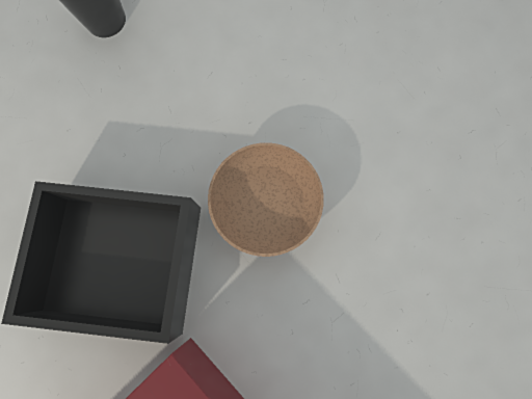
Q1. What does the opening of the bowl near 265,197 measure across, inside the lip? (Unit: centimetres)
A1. 9.0 centimeters.

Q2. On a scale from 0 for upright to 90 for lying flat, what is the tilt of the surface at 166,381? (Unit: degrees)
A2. 90°.

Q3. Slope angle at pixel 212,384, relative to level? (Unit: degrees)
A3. 90°.

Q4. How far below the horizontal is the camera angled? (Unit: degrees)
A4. 79°.

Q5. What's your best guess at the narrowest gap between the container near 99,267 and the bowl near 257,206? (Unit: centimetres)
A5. 1.1 centimeters.

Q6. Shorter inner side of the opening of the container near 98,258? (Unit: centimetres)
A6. 9.4 centimeters.

